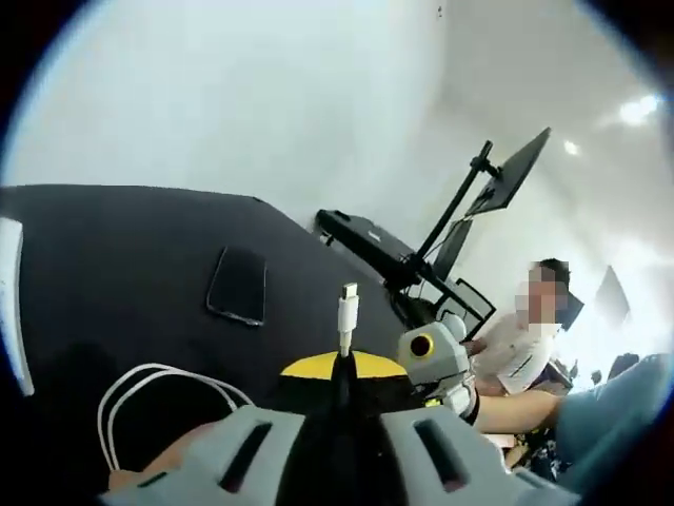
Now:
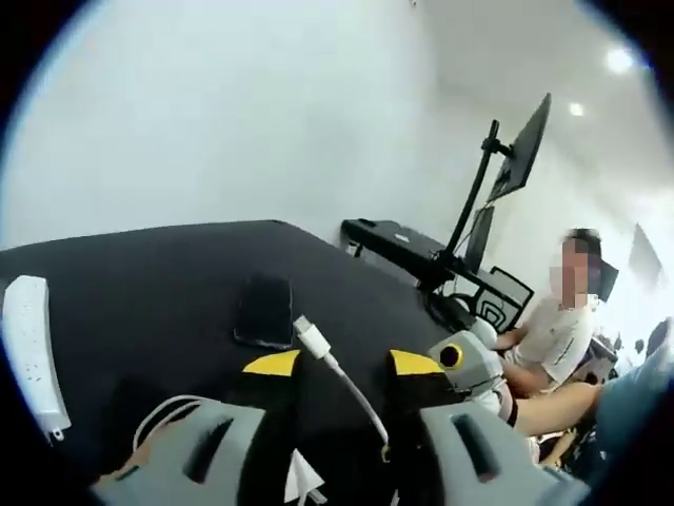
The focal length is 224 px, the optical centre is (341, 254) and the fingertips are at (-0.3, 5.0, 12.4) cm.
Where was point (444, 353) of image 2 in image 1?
[415, 342]
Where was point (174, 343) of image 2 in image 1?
[147, 306]
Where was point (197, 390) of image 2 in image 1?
[169, 360]
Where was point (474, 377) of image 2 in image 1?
[443, 370]
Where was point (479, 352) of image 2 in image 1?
[450, 345]
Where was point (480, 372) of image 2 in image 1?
[450, 365]
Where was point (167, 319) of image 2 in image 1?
[142, 280]
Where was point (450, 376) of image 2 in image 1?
[418, 371]
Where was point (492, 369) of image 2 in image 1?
[461, 363]
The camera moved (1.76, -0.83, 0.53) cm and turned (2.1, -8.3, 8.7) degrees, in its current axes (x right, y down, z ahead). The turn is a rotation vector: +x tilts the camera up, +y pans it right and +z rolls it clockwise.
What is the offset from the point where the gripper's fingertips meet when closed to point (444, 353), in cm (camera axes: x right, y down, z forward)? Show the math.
In image 1: (415, 342)
Lens distortion: too large to triangulate
Depth by eye ~ 20.0 cm
Right of the camera ~ 10.9 cm
Down from the camera ~ 10.4 cm
Offset = (right, down, depth) - fingertips = (10.9, 10.4, 20.0) - (-0.3, 5.0, 12.4) = (11.2, 5.4, 7.6) cm
Would the fingertips close on that exact spot? no
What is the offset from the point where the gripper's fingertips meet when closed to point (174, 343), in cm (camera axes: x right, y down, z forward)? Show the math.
In image 1: (147, 306)
Lens distortion: too large to triangulate
Depth by eye ~ 18.4 cm
Right of the camera ~ -18.7 cm
Down from the camera ~ 9.9 cm
Offset = (right, down, depth) - fingertips = (-18.7, 9.9, 18.4) - (-0.3, 5.0, 12.4) = (-18.4, 4.9, 6.0) cm
Would the fingertips close on that exact spot? no
